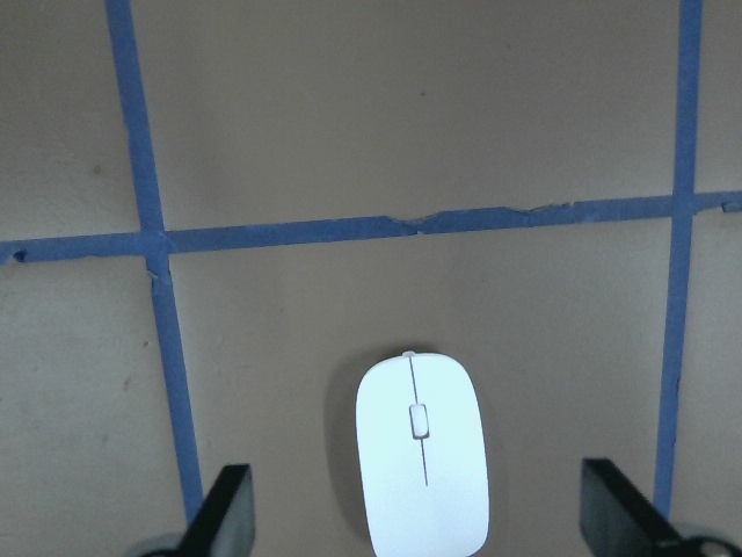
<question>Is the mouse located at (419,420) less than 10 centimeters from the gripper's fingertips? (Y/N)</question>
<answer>Y</answer>
